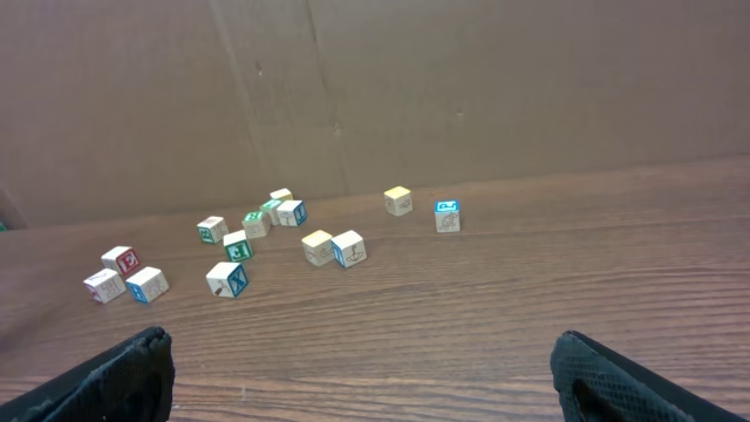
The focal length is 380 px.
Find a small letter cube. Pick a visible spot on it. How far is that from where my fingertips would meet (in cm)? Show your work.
Where the fingertips would meet: pixel (370, 348), depth ≈ 9.5 cm
Small letter cube: pixel (316, 242), depth ≈ 46.6 cm
Ahead = object depth − fingertip depth = 46.6 − 9.5 = 37.1 cm
Right of the fingertips ≈ -6.7 cm
Down from the fingertips ≈ 0.5 cm
Total distance = √(ahead² + right² + down²) = √(37.1² + (-6.7)² + 0.5²) = 37.7 cm
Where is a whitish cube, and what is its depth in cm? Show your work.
Location: (349, 253)
Edge pixels: (342, 234), (356, 263)
Size in the image = √((356 − 342)² + (263 − 234)²) = 32 px
Actual size ≈ 3.8 cm
Distance = focal length × actual size ÷ size in the image = 380 × 3.8 ÷ 32 = 45.1 cm
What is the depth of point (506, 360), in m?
0.30
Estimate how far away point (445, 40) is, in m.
0.53
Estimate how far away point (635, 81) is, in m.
0.52
